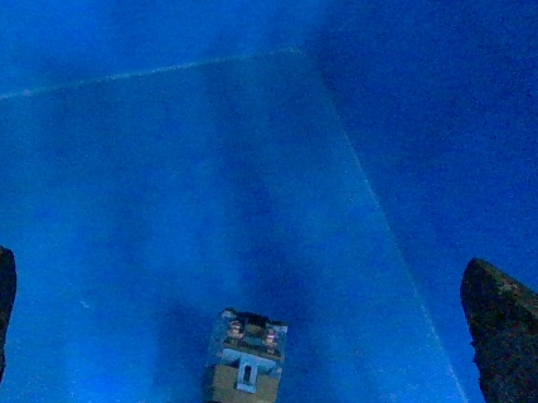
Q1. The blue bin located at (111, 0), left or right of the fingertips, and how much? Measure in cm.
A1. Roughly 5.9 cm to the left for the blue bin located at (111, 0).

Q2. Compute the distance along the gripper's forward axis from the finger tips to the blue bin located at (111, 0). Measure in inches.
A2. 8.6 in from the fingertips.

